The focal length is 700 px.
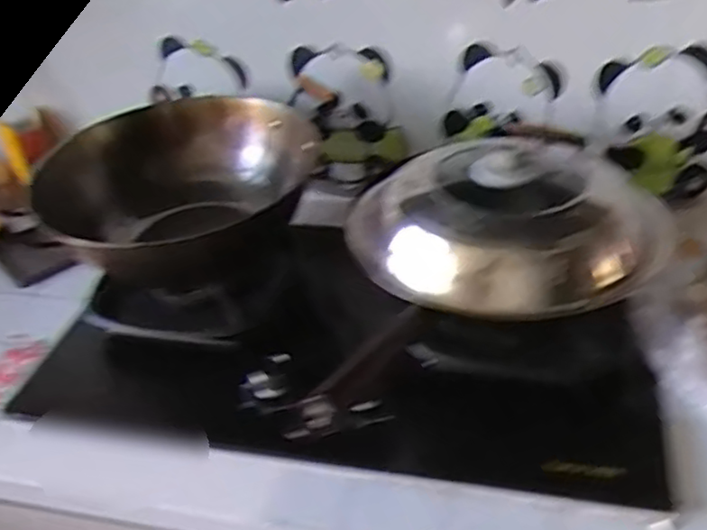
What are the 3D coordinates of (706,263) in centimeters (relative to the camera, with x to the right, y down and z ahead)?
(41.5, -0.2, 82.8)

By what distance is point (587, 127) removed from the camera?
0.98 m

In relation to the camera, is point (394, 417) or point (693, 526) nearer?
point (693, 526)

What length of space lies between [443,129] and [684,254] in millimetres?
392

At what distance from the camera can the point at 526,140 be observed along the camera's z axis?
0.88 meters

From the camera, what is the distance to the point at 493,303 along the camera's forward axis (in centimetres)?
68.4

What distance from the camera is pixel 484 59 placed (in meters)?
0.97

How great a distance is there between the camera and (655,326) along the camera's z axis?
762 millimetres

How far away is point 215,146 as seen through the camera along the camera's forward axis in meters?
1.05

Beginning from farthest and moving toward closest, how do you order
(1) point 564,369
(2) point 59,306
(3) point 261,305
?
(2) point 59,306, (3) point 261,305, (1) point 564,369

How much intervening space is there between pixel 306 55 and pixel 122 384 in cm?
53.4

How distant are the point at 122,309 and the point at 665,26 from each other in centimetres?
77.8

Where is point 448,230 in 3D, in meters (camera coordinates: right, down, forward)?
(0.093, -0.034, 0.689)

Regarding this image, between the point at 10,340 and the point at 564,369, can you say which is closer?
the point at 564,369

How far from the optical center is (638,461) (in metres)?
0.74

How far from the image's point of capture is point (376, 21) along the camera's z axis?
1.02 m

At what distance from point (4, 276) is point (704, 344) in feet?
3.30

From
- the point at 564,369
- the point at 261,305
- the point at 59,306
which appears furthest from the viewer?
the point at 59,306

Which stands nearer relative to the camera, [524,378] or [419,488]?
[419,488]

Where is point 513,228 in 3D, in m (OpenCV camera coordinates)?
(0.153, -0.035, 0.673)

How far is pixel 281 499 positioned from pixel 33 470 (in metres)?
0.28

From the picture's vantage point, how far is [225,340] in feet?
2.87

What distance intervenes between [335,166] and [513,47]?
13.16 inches
